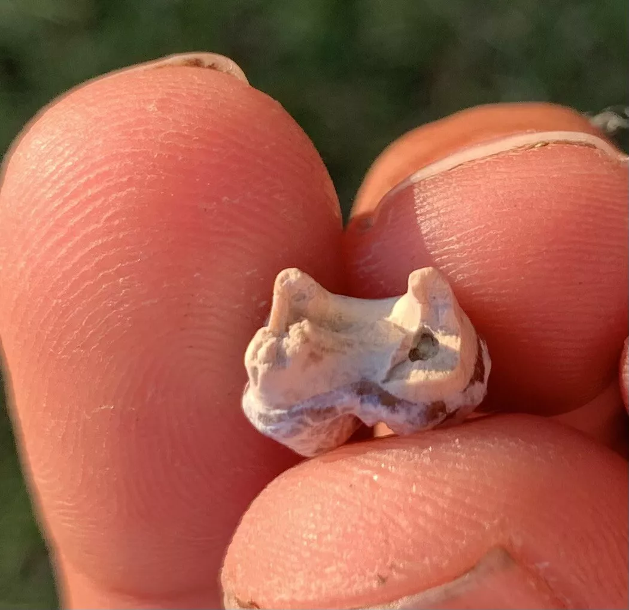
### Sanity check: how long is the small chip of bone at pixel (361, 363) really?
1.1 cm

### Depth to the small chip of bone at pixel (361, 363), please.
5.1 cm

